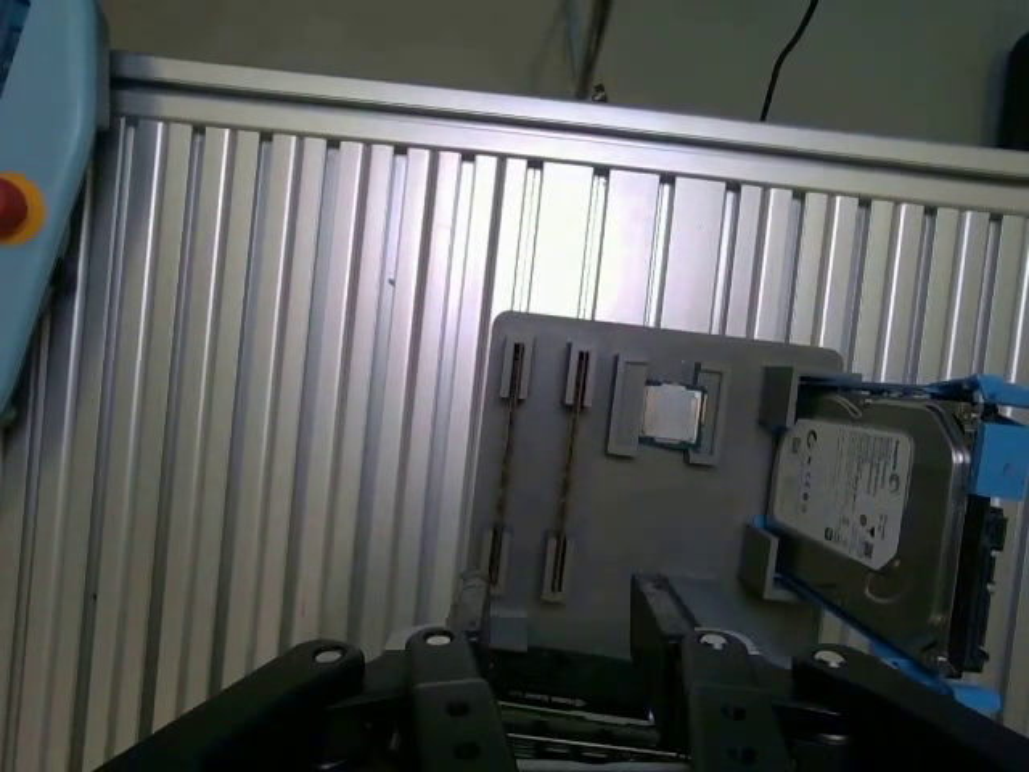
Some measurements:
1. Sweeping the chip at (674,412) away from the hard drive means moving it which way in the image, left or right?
Left.
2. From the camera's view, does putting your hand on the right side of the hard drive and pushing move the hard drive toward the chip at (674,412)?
Yes.
